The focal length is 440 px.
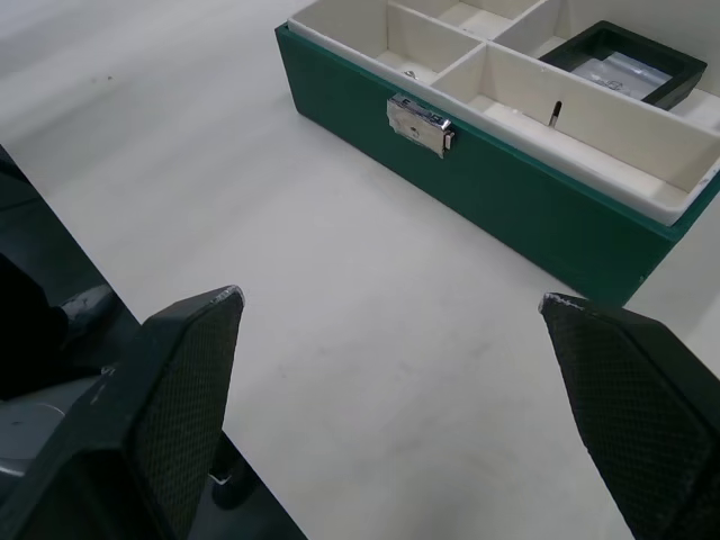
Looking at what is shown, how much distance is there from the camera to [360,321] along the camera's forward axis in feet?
0.658

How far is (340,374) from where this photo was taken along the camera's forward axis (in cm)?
18.7

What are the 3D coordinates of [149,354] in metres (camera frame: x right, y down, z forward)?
(-0.032, 0.013, 0.066)

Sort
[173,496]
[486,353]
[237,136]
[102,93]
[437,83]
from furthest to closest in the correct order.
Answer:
[102,93], [237,136], [437,83], [486,353], [173,496]

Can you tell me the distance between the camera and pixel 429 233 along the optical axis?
0.226m

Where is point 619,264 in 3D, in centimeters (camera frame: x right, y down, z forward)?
(10.7, -0.1, 18.0)

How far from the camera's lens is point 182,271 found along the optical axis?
22.7 centimetres

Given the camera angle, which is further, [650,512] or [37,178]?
[37,178]

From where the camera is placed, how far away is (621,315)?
81 mm

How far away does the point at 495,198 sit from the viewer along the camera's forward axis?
0.208 meters

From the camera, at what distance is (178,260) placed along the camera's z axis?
9.09 inches

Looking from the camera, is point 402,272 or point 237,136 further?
point 237,136

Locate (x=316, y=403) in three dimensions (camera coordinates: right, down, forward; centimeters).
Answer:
(-1.8, 5.6, 18.2)

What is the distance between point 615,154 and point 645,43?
0.080 meters

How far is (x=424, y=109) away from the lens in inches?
8.11

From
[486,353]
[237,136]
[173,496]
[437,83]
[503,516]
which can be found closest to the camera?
[173,496]

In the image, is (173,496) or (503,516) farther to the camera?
(503,516)

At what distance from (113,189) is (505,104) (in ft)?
0.815

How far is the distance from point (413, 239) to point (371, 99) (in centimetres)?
7.7

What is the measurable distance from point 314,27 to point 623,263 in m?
0.216

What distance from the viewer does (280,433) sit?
0.580 ft

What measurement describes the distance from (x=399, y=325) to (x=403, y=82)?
11.7 centimetres
